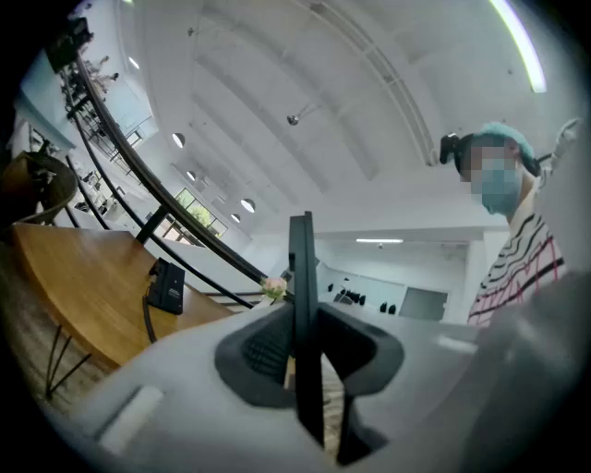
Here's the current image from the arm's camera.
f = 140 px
- Depth estimate for the spot at (423, 289), please.
- Around 242 cm.
- I'd like the distance from the camera to the spot at (320, 276).
- Around 485 cm.
- How far is the spot at (318, 118) from where the picture was taken?
- Around 251 cm.
